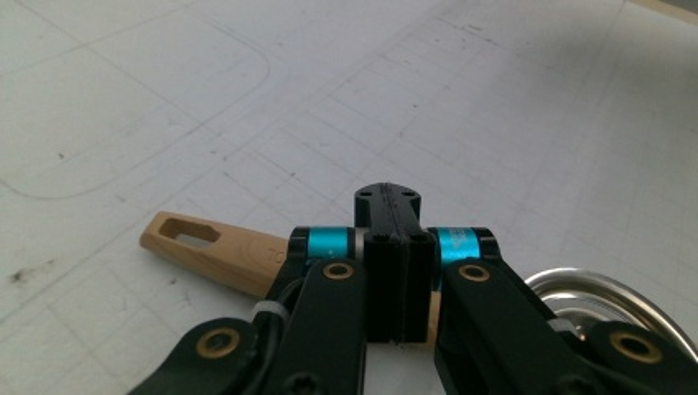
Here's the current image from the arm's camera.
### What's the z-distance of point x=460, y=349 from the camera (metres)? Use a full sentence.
Point x=460, y=349 appears at a camera distance of 0.064 metres.

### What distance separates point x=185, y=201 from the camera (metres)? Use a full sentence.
Measured from the camera, point x=185, y=201 is 0.153 metres away.

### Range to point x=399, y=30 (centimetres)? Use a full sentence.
The range from the camera to point x=399, y=30 is 26.2 centimetres.

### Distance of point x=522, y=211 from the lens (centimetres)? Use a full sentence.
From the viewpoint of this photo, point x=522, y=211 is 17.2 centimetres away.

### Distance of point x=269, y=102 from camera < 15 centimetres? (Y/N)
N.

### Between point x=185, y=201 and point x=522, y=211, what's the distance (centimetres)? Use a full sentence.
Point x=522, y=211 lies at a distance from point x=185, y=201 of about 15.5 centimetres.

